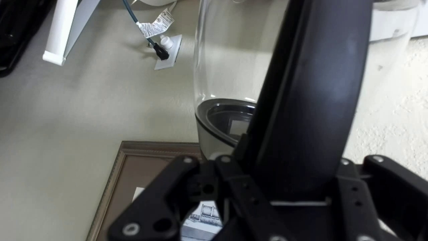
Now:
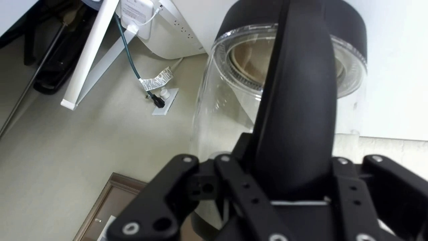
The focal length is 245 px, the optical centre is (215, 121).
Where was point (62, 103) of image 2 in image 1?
[45, 57]
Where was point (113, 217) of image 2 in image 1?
[139, 189]
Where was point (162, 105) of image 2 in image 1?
[166, 56]
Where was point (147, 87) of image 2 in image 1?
[147, 33]
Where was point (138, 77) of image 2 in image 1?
[135, 20]
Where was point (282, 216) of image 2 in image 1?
on the gripper
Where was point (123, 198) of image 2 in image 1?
[146, 166]
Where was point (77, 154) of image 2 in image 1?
[65, 131]
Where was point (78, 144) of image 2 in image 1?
[61, 120]
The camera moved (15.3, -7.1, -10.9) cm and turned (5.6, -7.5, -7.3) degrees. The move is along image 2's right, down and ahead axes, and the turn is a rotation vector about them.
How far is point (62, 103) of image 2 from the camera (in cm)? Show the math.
Same point in image 1: (45, 57)
Lens distortion: small
With the camera's turn undone = (45, 57) rotated by (-5.6, 7.5, 7.3) degrees = (99, 69)
Disparity in x = 99 − 62 = 37 px
Pixels from centre = 99 − 215 = -116 px
Depth = (focal length × move right − pixels from centre × move ahead) ÷ disparity = (245 × 15.3 − (-116) × (-10.9)) ÷ 37 = (3748.5 − 1264.4) ÷ 37 = 2484.1 ÷ 37 = 67.1 cm
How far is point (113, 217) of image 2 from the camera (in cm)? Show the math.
Same point in image 1: (139, 189)
Lens distortion: small
With the camera's turn undone = (139, 189) rotated by (-5.6, 7.5, 7.3) degrees = (162, 204)
Disparity in x = 162 − 113 = 49 px
Pixels from centre = 162 − 215 = -53 px
Depth = (focal length × move right − pixels from centre × move ahead) ÷ disparity = (245 × 15.3 − (-53) × (-10.9)) ÷ 49 = (3748.5 − 577.7) ÷ 49 = 3170.8 ÷ 49 = 64.7 cm
